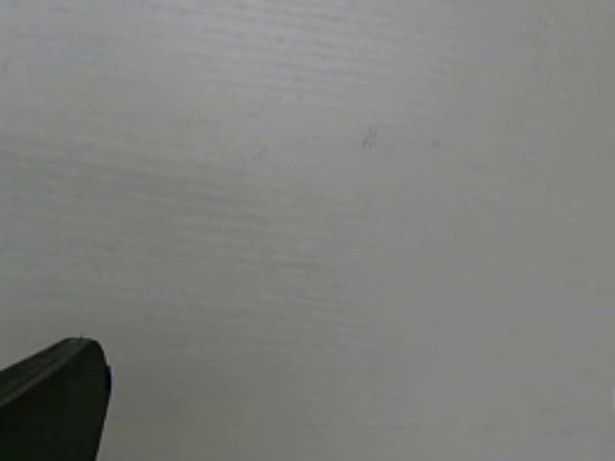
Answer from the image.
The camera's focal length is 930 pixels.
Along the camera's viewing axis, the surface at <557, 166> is 35.0 centimetres out.
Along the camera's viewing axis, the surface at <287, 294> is 33.6 centimetres out.
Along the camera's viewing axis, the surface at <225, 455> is 34.3 centimetres out.
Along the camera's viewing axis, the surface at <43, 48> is 30.2 centimetres out.
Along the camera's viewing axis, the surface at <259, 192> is 32.7 centimetres out.
